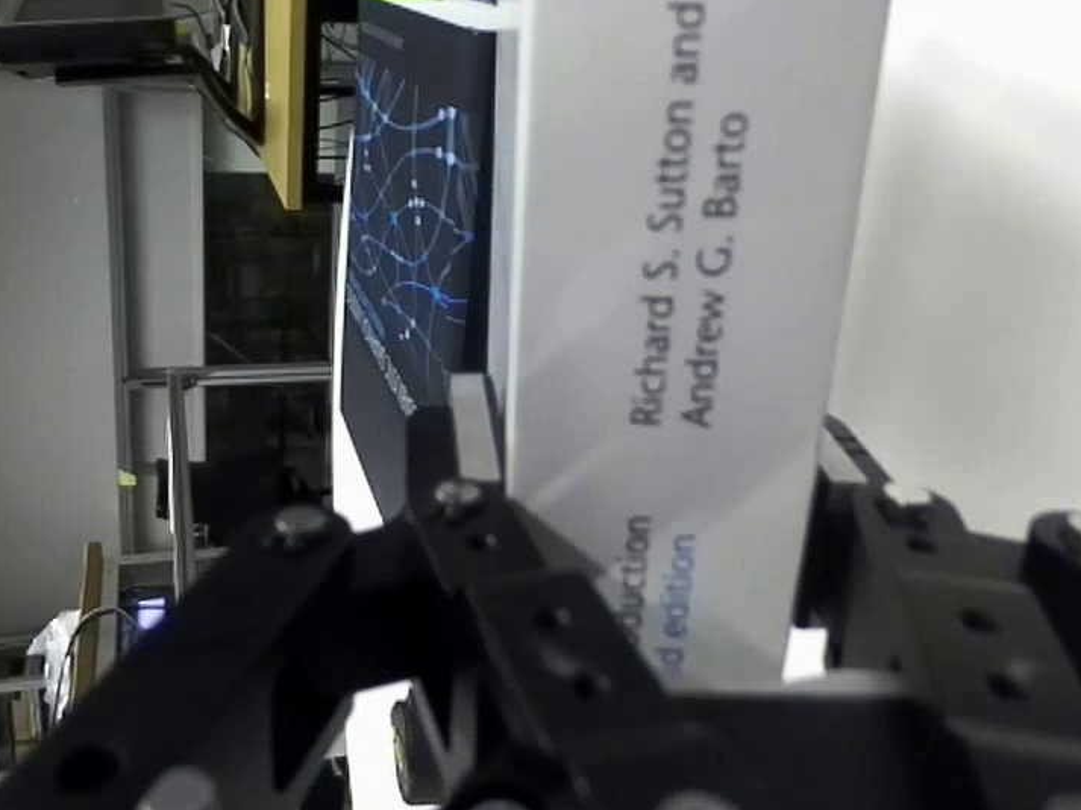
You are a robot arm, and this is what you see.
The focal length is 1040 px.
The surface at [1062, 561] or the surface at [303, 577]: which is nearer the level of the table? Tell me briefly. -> The one that's lower is the surface at [1062, 561].
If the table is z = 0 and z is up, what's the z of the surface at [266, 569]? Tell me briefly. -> Relative to the table, the height of the surface at [266, 569] is 18 centimetres.
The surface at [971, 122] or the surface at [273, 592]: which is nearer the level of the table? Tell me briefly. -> Of the surface at [971, 122] and the surface at [273, 592], the surface at [971, 122] is lower.
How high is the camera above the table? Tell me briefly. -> The lens's height over the table is 20 centimetres.
